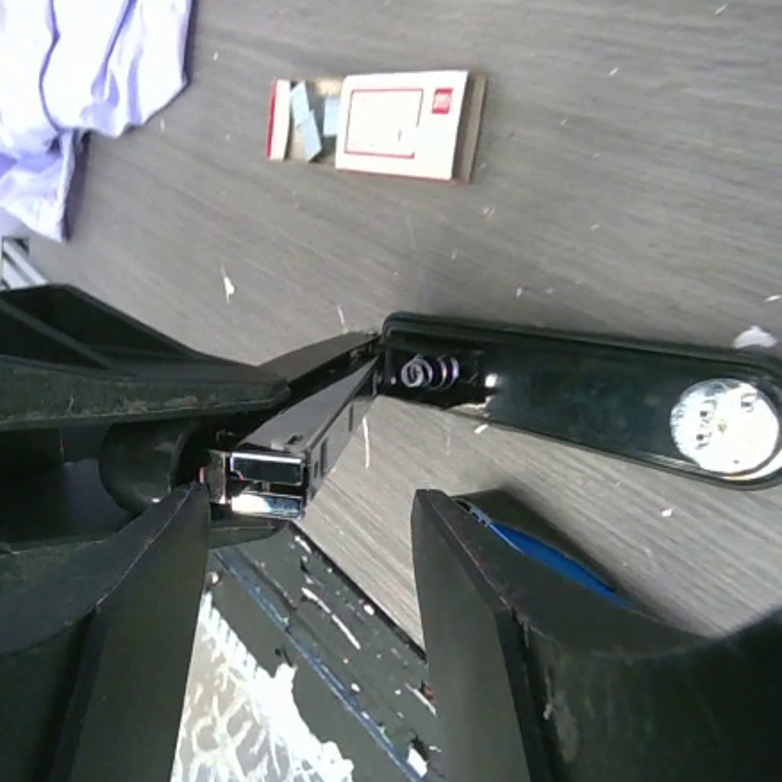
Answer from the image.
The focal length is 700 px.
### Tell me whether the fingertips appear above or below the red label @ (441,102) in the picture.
Below.

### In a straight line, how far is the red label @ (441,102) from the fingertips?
18.6 cm.

